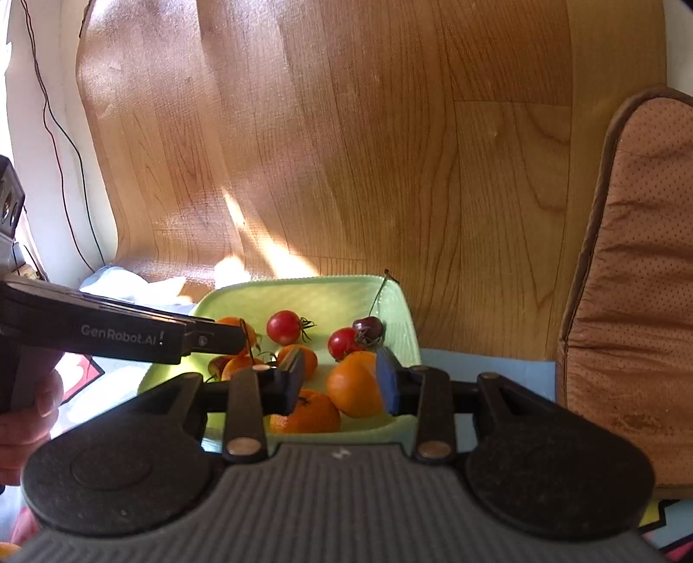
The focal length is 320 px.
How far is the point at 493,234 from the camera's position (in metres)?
0.242

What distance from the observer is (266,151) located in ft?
0.940

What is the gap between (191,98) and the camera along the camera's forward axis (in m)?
0.296

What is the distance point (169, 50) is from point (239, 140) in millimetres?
167

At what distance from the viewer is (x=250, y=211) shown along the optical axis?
1.115 ft

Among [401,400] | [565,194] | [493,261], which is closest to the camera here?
[401,400]

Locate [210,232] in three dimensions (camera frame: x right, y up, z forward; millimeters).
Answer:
(-165, 58, 393)

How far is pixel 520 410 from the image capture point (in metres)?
0.067

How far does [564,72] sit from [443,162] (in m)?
0.122

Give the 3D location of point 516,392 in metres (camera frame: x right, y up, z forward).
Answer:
(0.047, -0.030, 0.071)

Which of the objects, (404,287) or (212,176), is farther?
(212,176)

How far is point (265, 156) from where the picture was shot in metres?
0.290

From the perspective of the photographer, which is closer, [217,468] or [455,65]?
[217,468]

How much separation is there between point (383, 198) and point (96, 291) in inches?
18.38

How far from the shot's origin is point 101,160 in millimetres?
439

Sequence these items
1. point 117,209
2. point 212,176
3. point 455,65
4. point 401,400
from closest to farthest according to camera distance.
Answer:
point 401,400
point 455,65
point 212,176
point 117,209

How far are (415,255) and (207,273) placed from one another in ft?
0.895

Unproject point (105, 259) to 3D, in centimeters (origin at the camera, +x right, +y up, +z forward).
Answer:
(-49.5, 4.0, 56.0)

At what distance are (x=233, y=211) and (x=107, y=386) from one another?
0.235 m

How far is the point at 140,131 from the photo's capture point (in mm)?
359

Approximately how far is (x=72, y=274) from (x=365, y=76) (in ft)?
2.332

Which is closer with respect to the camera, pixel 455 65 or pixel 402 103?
pixel 455 65

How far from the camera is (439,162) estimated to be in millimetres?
229
